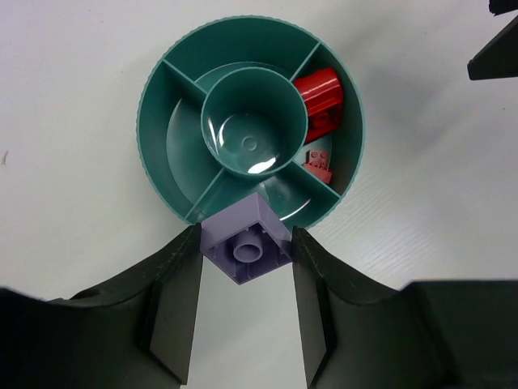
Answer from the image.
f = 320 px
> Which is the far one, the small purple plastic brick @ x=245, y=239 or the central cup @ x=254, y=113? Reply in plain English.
Of the small purple plastic brick @ x=245, y=239 and the central cup @ x=254, y=113, the one with the larger depth is the central cup.
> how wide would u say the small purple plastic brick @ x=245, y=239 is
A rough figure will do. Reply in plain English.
Measured across, the small purple plastic brick @ x=245, y=239 comes to 4cm.
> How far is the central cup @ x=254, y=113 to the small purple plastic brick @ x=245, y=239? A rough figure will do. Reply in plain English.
From the central cup @ x=254, y=113 to the small purple plastic brick @ x=245, y=239 it is 15cm.
